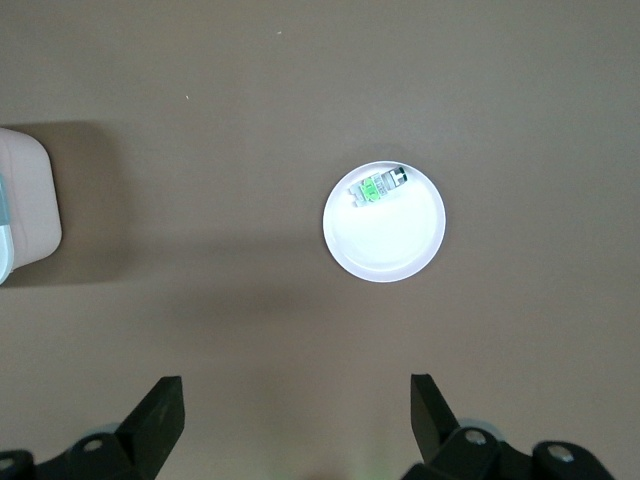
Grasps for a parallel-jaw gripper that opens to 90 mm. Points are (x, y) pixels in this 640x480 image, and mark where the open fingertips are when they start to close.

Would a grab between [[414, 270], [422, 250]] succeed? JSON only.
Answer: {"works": false, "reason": "too_narrow"}

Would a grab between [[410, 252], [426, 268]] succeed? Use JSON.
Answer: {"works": true}

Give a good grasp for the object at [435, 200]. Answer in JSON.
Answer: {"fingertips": [[380, 203], [381, 157]]}

